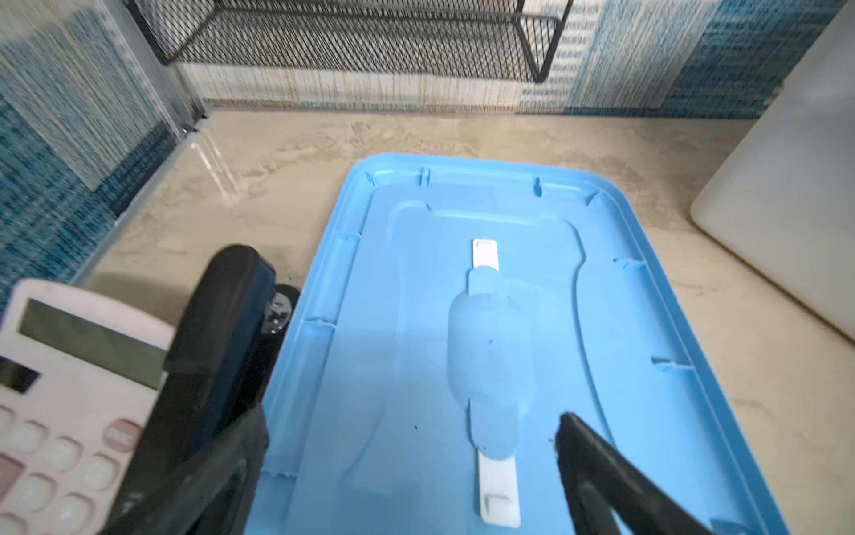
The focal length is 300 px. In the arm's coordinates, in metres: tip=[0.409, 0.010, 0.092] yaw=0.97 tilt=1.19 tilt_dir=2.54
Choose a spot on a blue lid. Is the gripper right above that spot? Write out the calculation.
Blue lid: pixel (437, 359)
Spot straight below the gripper: (406, 473)
Offset right in the image ≈ 0.019 m
Offset up in the image ≈ 0.054 m
Image right, in the arm's axes = (cos(yaw), sin(yaw)) = (cos(0.97), sin(0.97)) = (0.565, 0.825)
Image up, in the arm's axes = (-sin(yaw), cos(yaw)) = (-0.825, 0.565)
Move = offset right × image right + offset up × image up = 0.019 × (0.565, 0.825) + 0.054 × (-0.825, 0.565) = (-0.034, 0.046) m
Goal = tip + move = (0.409, 0.010) + (-0.034, 0.046) = (0.375, 0.056) m
Length of the move = √((-0.034)² + 0.046²) = 0.057 m
Lined up (within 0.02 m)? 0.057 ≥ 0.02, so no
